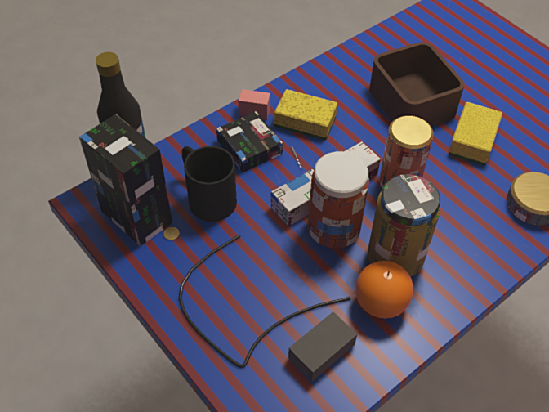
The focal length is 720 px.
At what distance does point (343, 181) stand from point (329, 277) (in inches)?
5.95

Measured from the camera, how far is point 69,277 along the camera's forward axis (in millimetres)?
2045

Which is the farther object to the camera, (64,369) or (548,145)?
(64,369)

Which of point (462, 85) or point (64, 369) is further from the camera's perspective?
point (64, 369)

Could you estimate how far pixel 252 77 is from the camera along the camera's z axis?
255.6 centimetres

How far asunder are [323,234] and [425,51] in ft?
1.40

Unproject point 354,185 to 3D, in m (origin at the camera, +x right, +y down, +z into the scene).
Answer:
(0.107, -0.028, 0.960)

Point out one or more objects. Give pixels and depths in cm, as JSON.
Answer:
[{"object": "bin", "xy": [416, 83], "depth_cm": 127.5}, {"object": "box", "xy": [127, 178], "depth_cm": 94.2}, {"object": "block", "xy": [254, 103], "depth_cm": 119.2}, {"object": "can", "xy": [406, 148], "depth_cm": 102.6}]

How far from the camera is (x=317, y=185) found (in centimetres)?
97.4

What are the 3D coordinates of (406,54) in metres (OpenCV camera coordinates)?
(0.230, -0.265, 1.243)

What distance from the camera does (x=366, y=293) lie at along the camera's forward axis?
949mm

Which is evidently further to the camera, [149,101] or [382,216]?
[149,101]

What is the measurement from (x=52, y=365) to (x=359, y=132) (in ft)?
3.68

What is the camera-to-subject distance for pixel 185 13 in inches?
108.96

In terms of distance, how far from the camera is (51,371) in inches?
73.75

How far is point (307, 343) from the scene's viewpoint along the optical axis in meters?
0.93

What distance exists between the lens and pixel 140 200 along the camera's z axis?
992 mm

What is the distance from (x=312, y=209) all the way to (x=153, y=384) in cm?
101.5
